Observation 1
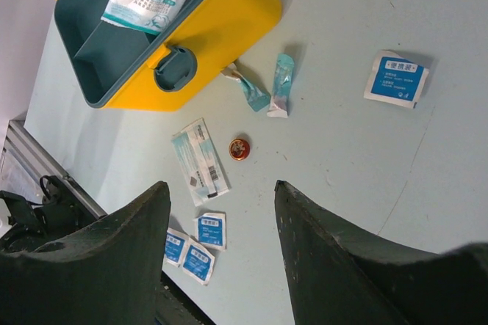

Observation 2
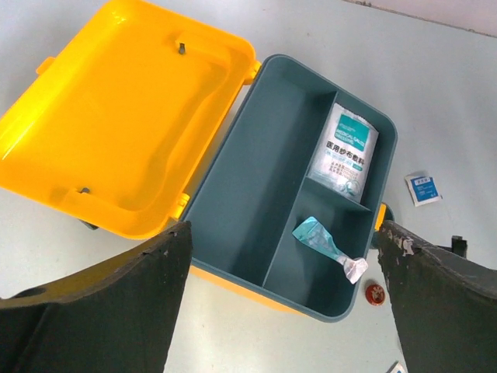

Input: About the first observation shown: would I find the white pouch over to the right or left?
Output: left
